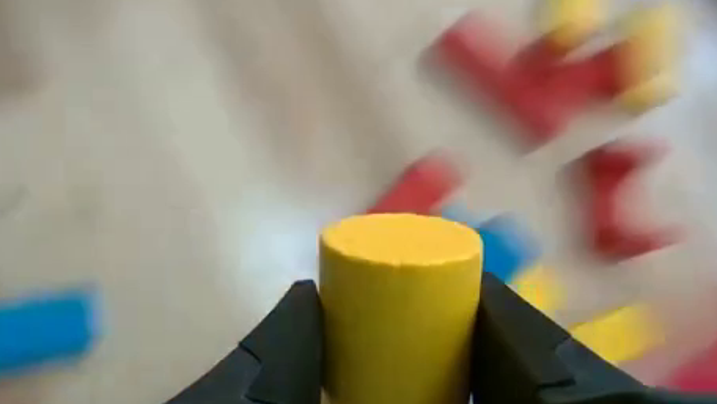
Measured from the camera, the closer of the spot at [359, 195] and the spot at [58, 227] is the spot at [58, 227].
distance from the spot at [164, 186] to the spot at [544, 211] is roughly 21.8 cm
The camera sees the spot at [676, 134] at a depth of 36.4 cm.
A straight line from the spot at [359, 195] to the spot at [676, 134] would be 23.7 cm long.
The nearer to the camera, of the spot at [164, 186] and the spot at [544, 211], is the spot at [164, 186].
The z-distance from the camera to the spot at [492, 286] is 9.6 cm.
